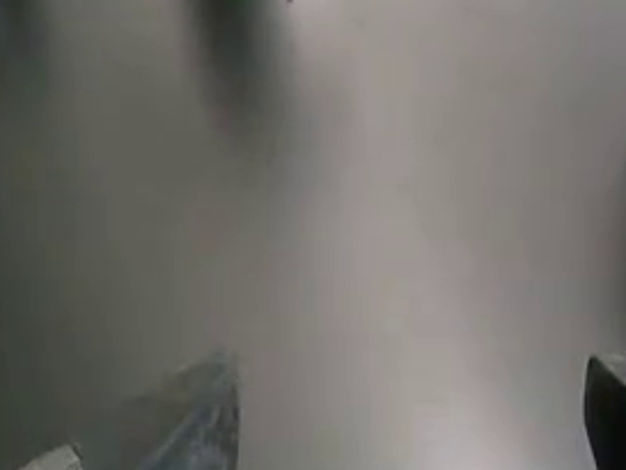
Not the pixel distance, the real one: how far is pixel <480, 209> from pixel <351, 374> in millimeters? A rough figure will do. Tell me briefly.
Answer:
Measured point to point, pixel <480, 209> and pixel <351, 374> are 97 mm apart.
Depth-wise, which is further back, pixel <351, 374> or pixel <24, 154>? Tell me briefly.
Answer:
Of pixel <351, 374> and pixel <24, 154>, the more remote from the camera is pixel <24, 154>.
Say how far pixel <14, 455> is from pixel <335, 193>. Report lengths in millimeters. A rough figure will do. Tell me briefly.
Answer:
The segment joining pixel <14, 455> and pixel <335, 193> has a length of 161 mm.
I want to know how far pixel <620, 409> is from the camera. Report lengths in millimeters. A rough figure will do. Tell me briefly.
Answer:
The camera sees pixel <620, 409> at a depth of 92 mm.
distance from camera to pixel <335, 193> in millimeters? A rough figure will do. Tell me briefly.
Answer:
The depth of pixel <335, 193> is 325 mm.
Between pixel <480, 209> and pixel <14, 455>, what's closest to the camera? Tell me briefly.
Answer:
Comparing pixel <480, 209> and pixel <14, 455>, the smaller distance from the camera belongs to pixel <14, 455>.
